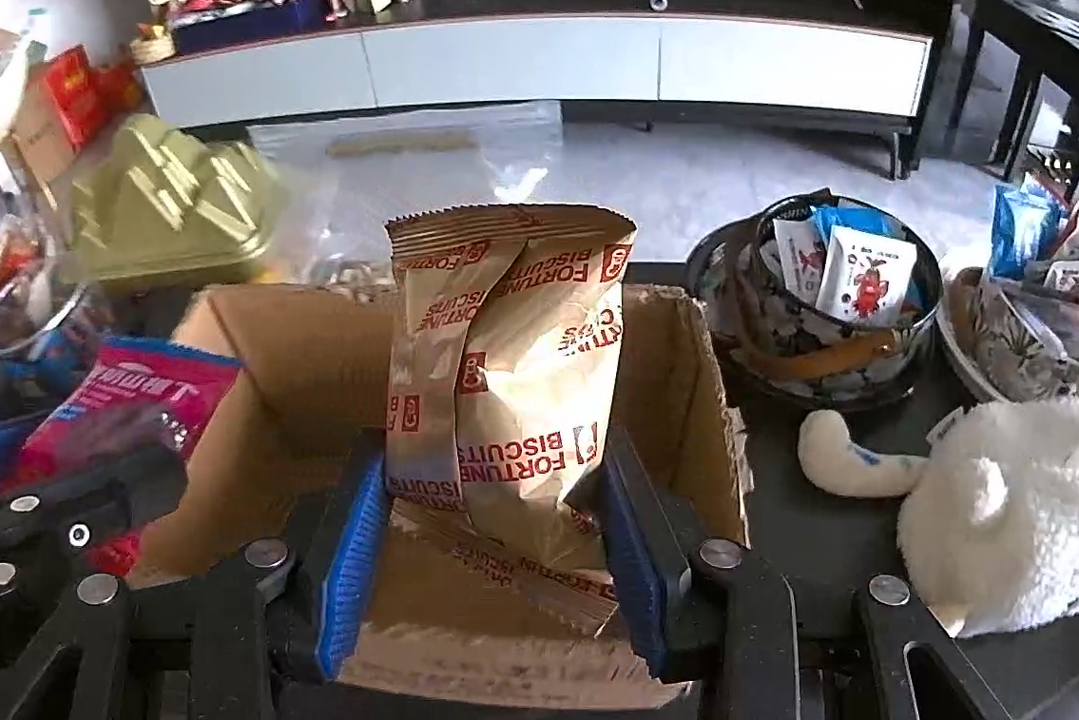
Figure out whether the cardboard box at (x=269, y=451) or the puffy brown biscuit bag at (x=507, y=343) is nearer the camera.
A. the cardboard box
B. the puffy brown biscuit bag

B. the puffy brown biscuit bag

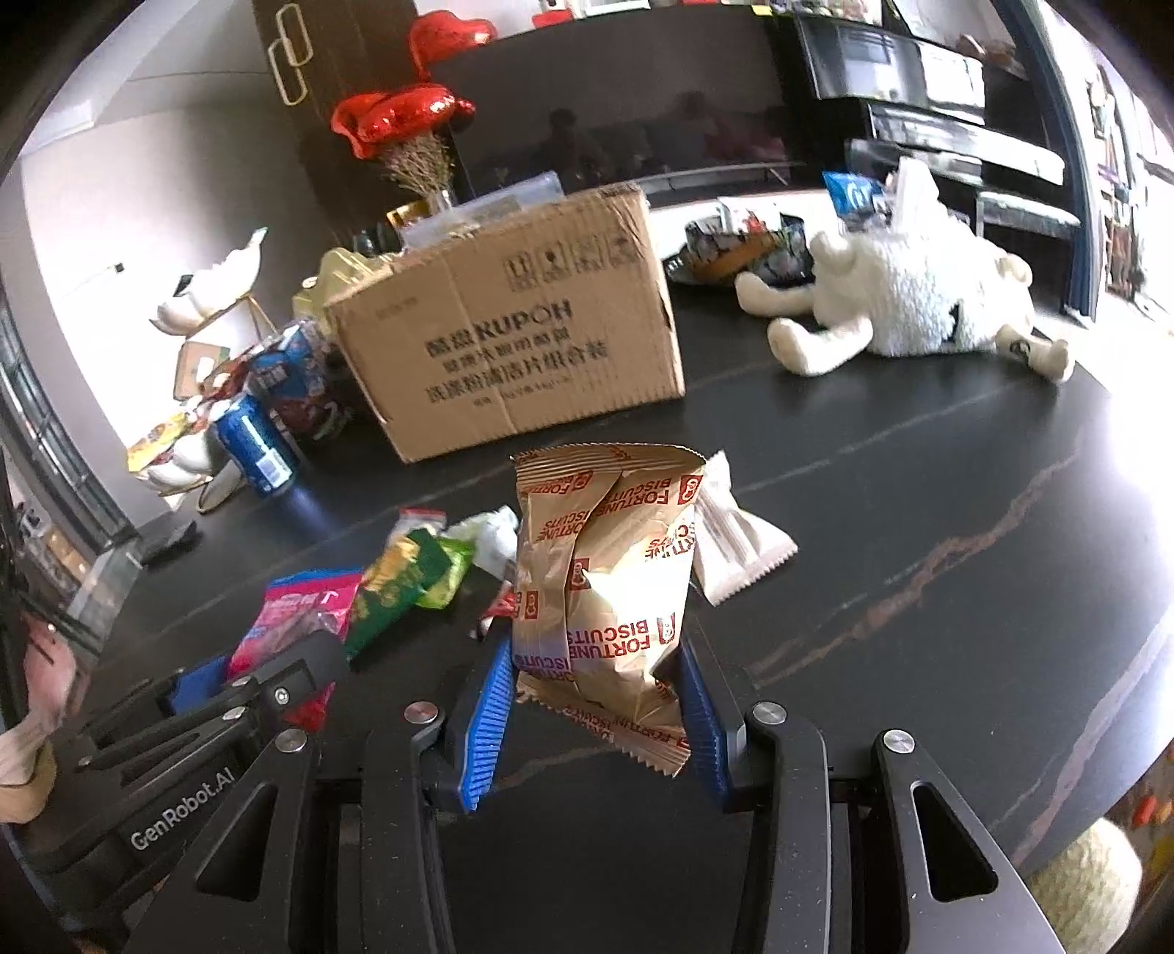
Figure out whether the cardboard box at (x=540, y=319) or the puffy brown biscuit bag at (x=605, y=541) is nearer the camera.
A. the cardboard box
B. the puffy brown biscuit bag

B. the puffy brown biscuit bag

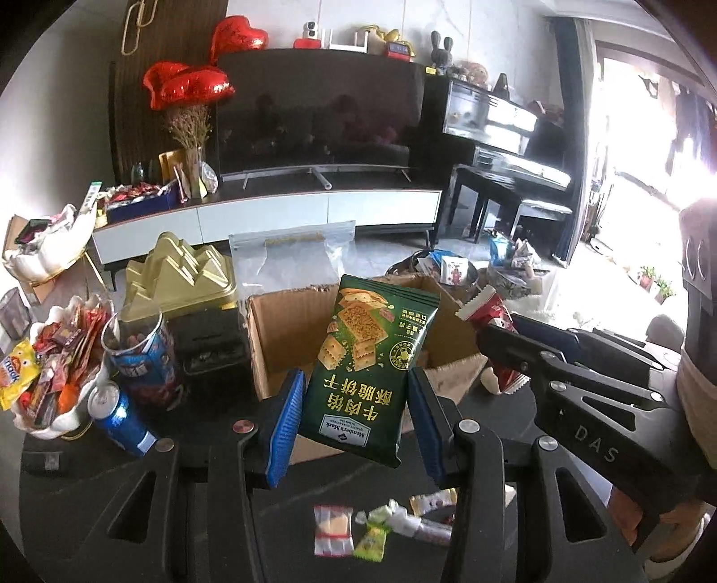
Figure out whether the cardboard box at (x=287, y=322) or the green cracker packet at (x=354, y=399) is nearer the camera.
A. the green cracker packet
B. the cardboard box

A. the green cracker packet

